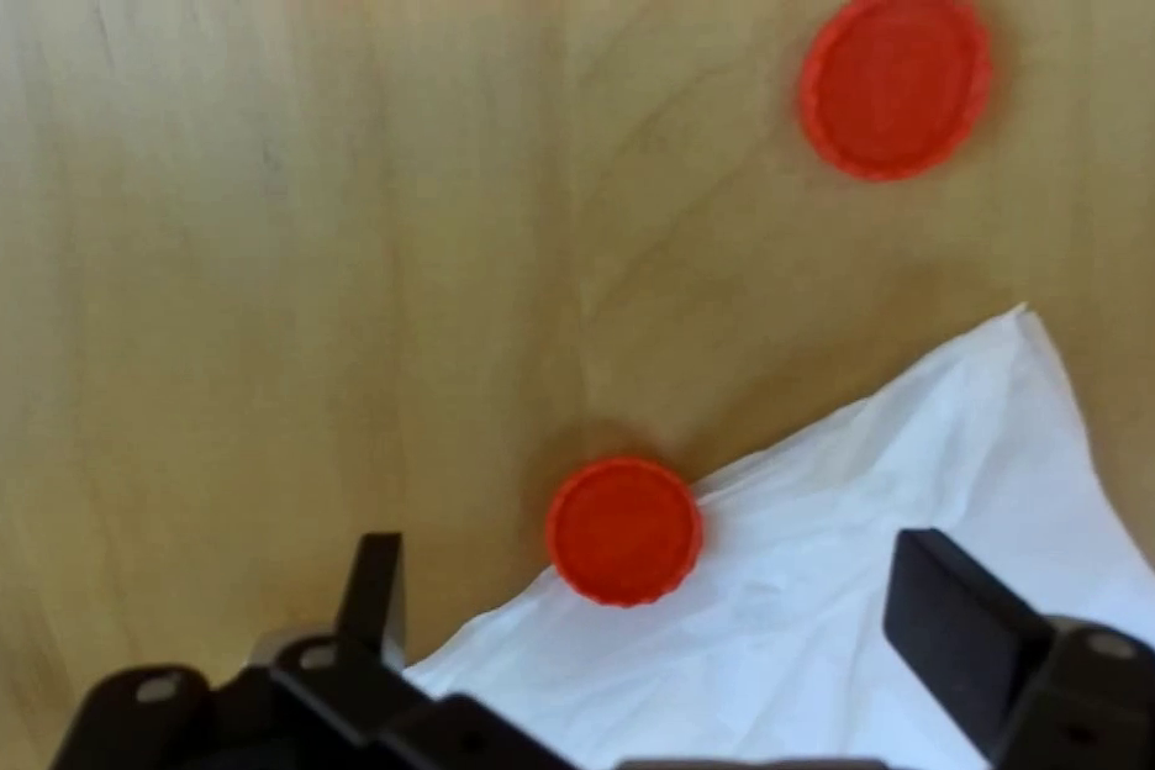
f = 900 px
Query: check: width of the red disc < 6.3 cm?
Result: yep
Query: Camera distance of the crumpled white napkin in centimeters? Round it.
Result: 21 cm
Query: Say the depth of the red disc. Measure in centimeters. Round it.
Result: 19 cm
